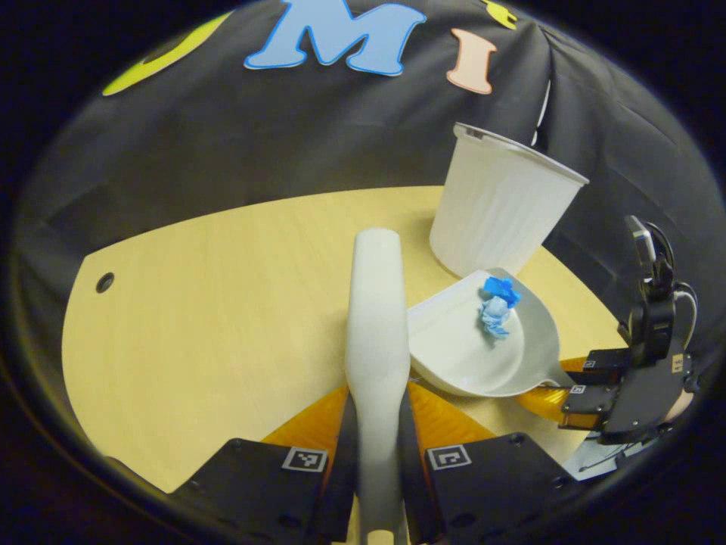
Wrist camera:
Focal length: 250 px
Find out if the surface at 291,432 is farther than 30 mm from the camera Yes.
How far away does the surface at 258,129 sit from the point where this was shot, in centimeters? About 40.8 cm.
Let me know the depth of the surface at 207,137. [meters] About 0.361 m.
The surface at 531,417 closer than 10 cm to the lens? No.
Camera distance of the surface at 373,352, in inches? About 4.9 in.
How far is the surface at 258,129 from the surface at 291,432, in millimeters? About 580 mm.
